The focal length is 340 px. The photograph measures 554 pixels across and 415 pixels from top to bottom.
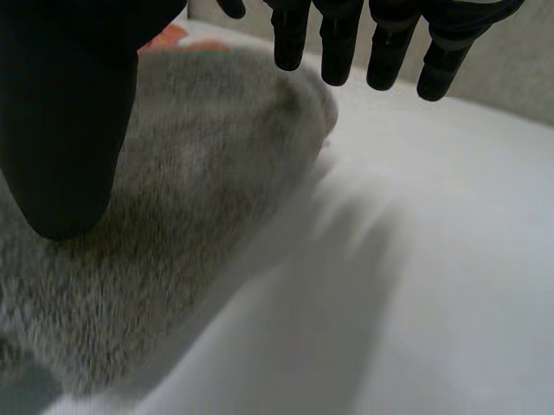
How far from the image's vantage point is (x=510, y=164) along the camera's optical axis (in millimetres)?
360

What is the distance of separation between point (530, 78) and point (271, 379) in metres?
0.600

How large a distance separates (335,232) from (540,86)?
0.504 m

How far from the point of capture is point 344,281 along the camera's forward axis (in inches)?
7.40

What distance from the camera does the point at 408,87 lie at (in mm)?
580

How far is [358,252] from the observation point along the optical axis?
20.8 cm

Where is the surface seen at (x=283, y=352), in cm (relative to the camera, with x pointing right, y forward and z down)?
(0.4, 15.1, 6.6)

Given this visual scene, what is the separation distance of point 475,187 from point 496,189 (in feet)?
0.066

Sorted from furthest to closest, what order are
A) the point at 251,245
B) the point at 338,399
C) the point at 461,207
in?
the point at 461,207
the point at 251,245
the point at 338,399

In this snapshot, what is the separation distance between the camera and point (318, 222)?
0.225m

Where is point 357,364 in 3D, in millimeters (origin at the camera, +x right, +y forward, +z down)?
(37, 151, 71)

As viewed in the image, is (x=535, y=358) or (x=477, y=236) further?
(x=477, y=236)

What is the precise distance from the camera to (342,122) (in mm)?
380

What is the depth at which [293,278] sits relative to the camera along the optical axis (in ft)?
0.605

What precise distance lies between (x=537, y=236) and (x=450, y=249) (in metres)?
0.086

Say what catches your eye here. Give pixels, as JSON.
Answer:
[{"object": "towel", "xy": [173, 207]}]

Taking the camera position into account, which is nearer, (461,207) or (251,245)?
(251,245)

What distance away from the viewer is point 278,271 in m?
0.187
